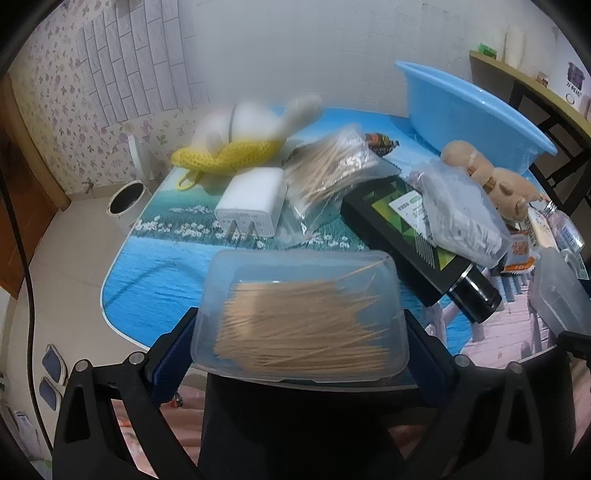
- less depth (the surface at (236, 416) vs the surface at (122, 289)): The surface at (236, 416)
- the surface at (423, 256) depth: 11 cm
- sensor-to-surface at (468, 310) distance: 11 cm
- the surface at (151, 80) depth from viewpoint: 55 cm
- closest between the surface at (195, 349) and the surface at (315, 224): The surface at (195, 349)
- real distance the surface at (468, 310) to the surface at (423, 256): 5 cm
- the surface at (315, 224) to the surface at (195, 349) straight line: 11 cm
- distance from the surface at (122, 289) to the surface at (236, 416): 12 cm
